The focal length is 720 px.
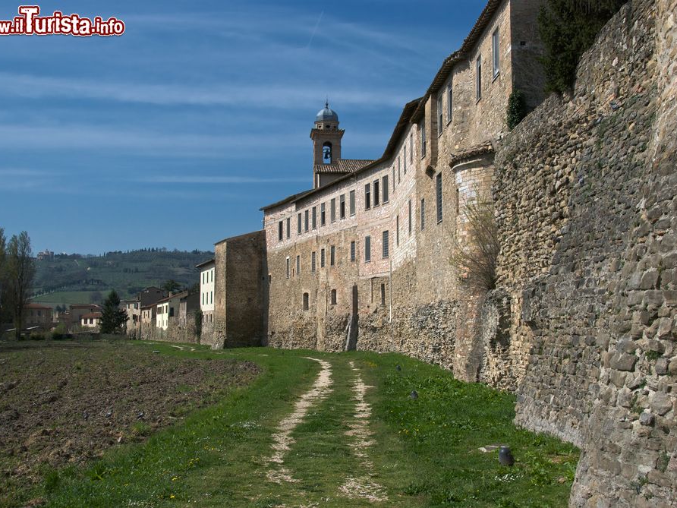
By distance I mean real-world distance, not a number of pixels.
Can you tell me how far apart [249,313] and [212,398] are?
39.0m

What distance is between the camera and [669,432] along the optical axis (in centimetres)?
595

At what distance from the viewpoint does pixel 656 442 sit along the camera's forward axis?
6.09 metres

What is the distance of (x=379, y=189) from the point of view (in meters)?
41.6

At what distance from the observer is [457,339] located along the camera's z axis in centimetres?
2036

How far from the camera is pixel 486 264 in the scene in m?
18.3

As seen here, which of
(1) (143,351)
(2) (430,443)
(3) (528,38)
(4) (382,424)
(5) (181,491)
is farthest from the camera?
(1) (143,351)

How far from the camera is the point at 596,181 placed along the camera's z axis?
1068 centimetres

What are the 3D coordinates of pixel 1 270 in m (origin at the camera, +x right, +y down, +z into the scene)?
(-31.33, 1.55, 67.50)

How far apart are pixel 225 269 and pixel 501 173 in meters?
44.0

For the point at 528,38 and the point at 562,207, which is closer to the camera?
the point at 562,207

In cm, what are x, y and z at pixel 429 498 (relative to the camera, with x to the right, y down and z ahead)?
(112, 300, 881)

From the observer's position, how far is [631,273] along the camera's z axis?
22.8ft

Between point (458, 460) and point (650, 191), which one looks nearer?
point (650, 191)

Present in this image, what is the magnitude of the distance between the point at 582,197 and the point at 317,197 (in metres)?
39.9

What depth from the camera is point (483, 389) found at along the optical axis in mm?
17344

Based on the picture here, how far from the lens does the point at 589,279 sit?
417 inches

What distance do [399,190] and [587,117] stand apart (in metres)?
24.9

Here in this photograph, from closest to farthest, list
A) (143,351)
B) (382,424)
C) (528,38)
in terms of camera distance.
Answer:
(382,424), (528,38), (143,351)

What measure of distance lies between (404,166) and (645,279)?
2871cm

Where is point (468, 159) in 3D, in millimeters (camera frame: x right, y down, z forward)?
(3568, -2579, 19687)

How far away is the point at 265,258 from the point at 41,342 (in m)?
28.0

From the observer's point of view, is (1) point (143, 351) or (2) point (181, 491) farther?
(1) point (143, 351)
